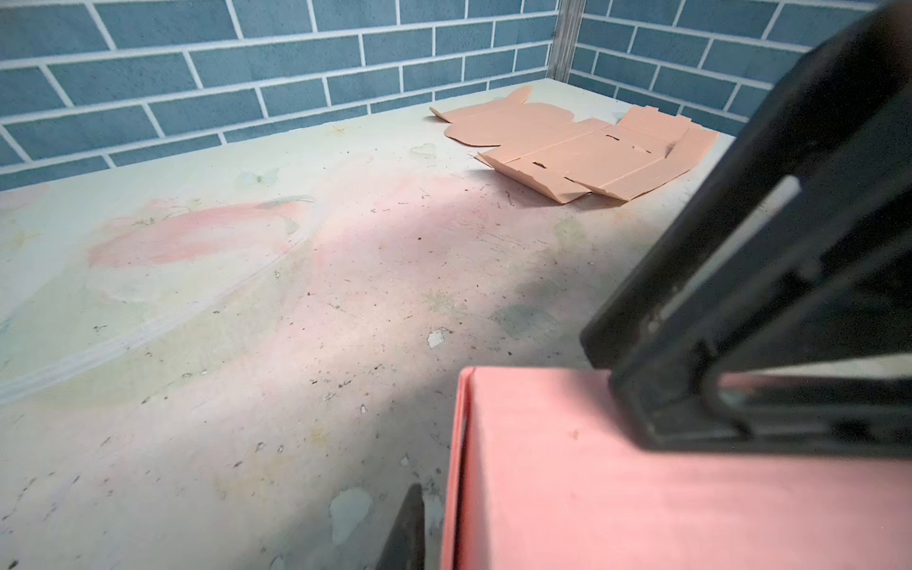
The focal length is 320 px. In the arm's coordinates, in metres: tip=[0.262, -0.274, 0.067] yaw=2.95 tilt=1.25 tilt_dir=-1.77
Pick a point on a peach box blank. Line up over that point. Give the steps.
Peach box blank: at (558, 497)
Where the gripper would land: (440, 497)
Gap right in the picture ~ 0.019 m
Gap up in the picture ~ -0.013 m
Picture right, in the arm's axes = (cos(yaw), sin(yaw)) = (cos(2.95), sin(2.95)) = (-0.982, 0.190)
Picture up, in the arm's axes = (-sin(yaw), cos(yaw)) = (-0.190, -0.982)
Move = gap right * picture right + gap up * picture up = 0.019 * (-0.982, 0.190) + (-0.013) * (-0.190, -0.982) = (-0.016, 0.016) m
Goal = tip + move = (0.262, -0.274) + (-0.016, 0.016) = (0.246, -0.258) m
Length of the move = sqrt((-0.016)**2 + 0.016**2) = 0.023 m
Already lined up (within 0.02 m)? 0.023 >= 0.02, so no
